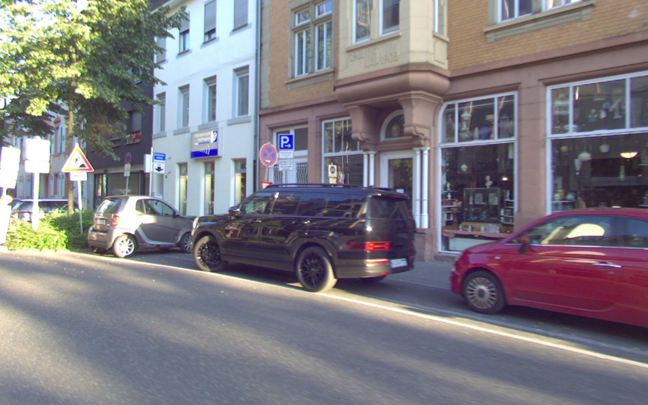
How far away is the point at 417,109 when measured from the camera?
1105 centimetres

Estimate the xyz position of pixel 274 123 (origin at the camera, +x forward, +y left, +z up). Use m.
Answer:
(15.87, 1.73, 2.68)

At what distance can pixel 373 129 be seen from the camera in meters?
12.5

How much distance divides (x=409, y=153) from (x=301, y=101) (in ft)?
14.7

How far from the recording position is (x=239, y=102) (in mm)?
17843

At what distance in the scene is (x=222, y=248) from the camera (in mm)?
9683

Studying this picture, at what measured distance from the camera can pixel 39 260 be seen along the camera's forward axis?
1089 cm

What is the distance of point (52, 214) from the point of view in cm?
1519

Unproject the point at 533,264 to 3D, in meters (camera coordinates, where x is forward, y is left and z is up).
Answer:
(6.13, -2.68, -0.77)

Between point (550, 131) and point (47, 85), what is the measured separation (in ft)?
47.6

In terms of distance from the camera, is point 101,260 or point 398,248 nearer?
point 398,248

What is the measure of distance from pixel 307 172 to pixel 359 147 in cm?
232

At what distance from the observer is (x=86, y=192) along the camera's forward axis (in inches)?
1114

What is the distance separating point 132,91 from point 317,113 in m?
6.92

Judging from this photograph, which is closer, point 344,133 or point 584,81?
point 584,81

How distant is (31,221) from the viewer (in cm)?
1408

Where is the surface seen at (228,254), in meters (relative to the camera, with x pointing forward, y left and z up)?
(8.82, 1.84, -0.96)

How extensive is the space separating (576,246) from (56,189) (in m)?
35.4

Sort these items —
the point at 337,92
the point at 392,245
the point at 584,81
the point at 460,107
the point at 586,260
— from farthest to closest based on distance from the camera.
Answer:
1. the point at 460,107
2. the point at 337,92
3. the point at 584,81
4. the point at 392,245
5. the point at 586,260

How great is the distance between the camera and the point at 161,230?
12.1 m

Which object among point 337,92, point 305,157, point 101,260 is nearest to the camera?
point 101,260

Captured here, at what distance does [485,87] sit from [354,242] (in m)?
5.80

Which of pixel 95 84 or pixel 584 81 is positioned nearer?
pixel 584 81
